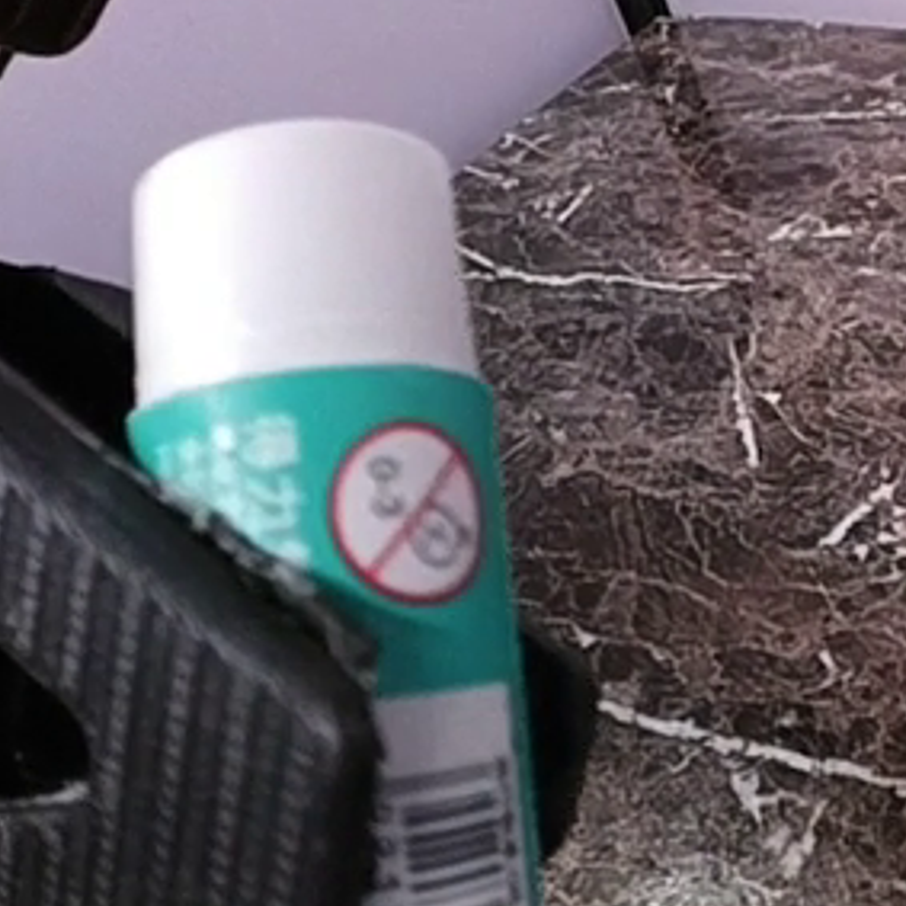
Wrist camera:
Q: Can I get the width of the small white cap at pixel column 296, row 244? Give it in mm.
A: 20
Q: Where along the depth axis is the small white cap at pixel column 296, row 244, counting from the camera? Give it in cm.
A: 6.0
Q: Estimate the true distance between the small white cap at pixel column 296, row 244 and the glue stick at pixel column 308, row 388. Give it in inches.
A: 0.4
